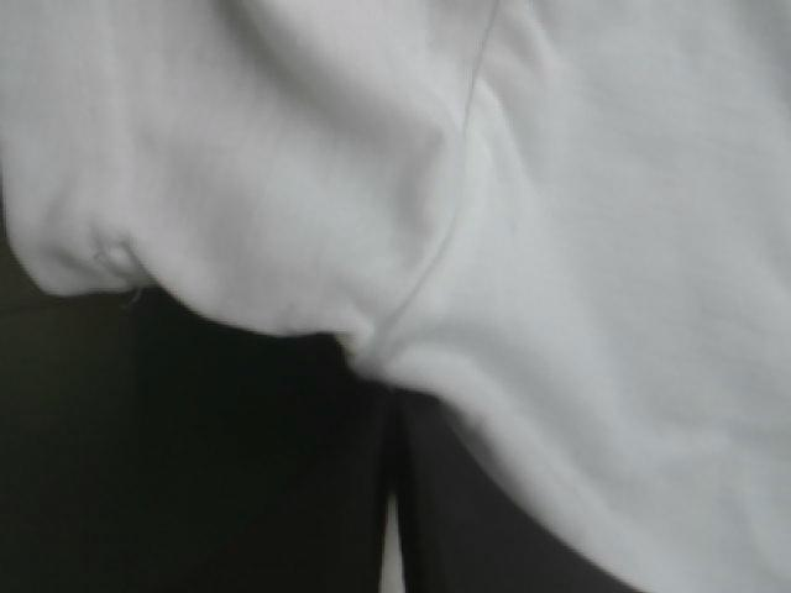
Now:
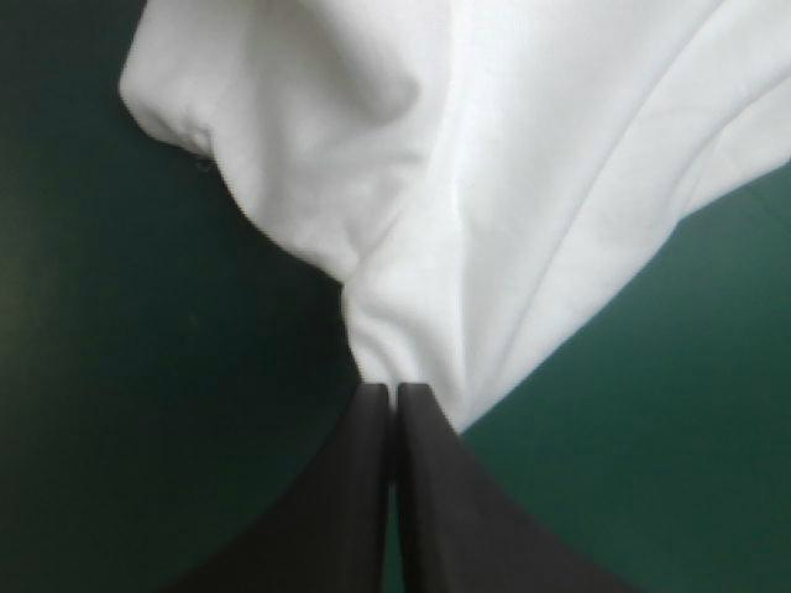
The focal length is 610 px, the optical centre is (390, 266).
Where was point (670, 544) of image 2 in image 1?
out of view
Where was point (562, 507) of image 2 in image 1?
out of view
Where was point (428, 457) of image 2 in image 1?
on the gripper
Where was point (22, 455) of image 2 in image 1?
out of view
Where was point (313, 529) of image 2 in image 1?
on the gripper
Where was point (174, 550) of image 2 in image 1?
out of view
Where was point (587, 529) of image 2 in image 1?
out of view
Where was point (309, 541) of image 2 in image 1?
on the gripper
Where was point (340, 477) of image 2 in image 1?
on the gripper
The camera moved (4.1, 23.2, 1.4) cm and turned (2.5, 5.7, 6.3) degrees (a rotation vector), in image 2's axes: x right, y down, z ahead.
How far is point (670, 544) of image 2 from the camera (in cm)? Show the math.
Match in image 1: out of view, so can't triangulate
Depth ≈ 19.9 cm
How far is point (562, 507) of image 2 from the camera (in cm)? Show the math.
Match in image 1: out of view, so can't triangulate
Depth ≈ 18.8 cm
